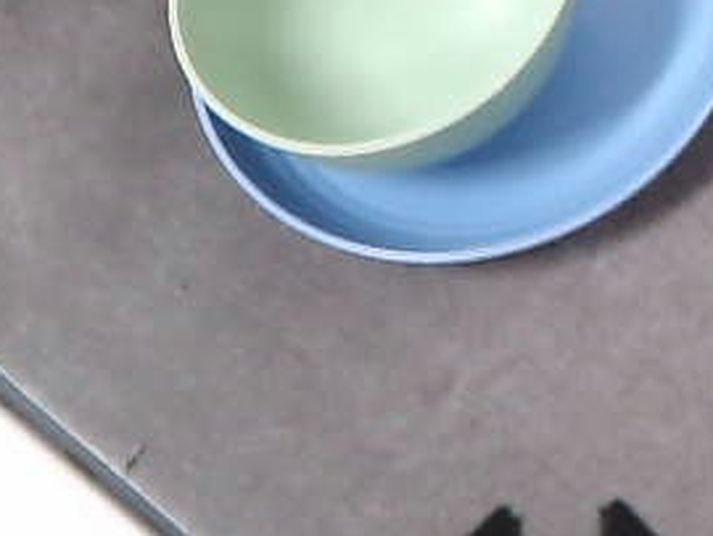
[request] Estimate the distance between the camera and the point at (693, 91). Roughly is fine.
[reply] roughly 0.38 metres
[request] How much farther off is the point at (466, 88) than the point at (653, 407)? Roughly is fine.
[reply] roughly 0.05 metres
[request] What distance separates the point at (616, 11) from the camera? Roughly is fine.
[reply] roughly 0.40 metres
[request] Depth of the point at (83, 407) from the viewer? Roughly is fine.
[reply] roughly 0.43 metres
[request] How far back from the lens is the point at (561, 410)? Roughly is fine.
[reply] roughly 0.37 metres
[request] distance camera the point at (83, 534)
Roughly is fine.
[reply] roughly 0.41 metres
